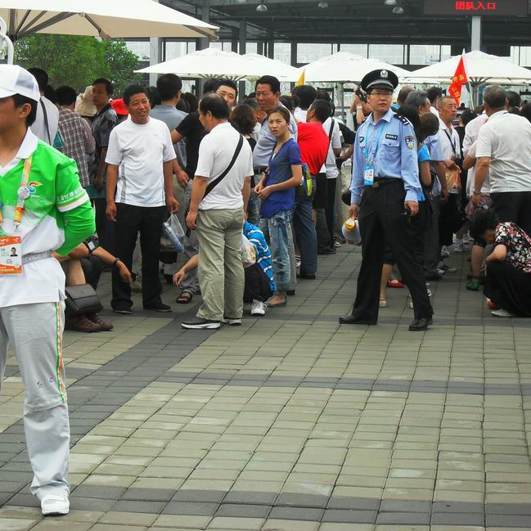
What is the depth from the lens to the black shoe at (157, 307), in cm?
1304.9
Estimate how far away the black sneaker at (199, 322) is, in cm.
1221.6
